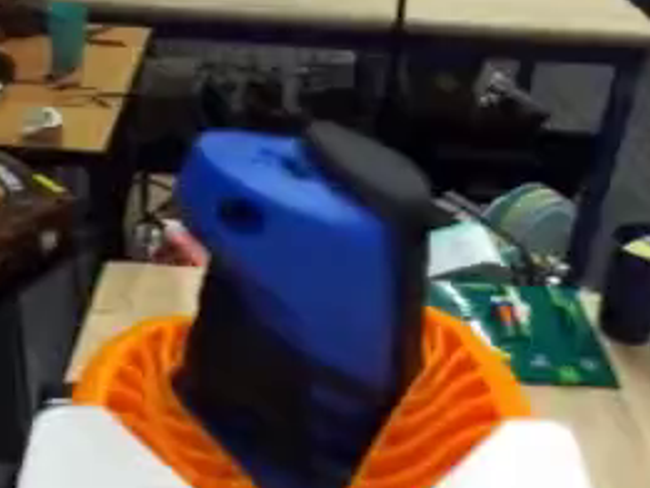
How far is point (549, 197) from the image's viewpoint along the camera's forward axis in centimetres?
125.8

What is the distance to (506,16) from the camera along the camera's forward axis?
2399 millimetres

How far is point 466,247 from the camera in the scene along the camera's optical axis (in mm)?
1093

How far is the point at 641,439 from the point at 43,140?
1.085 metres

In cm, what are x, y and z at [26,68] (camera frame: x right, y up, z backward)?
(-59.1, 34.6, -178.8)

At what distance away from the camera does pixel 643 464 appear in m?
0.759

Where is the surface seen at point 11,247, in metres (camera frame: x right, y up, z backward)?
(-0.322, -0.004, -0.921)

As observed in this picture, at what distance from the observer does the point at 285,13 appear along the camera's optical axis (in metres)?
2.277

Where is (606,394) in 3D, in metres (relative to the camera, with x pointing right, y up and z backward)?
(0.255, -0.138, -0.836)

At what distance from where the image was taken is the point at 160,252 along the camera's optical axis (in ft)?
3.706

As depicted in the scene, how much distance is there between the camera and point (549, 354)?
88.4cm

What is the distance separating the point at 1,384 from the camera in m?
1.463

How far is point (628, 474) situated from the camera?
744 millimetres

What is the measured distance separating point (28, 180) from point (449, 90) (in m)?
1.966
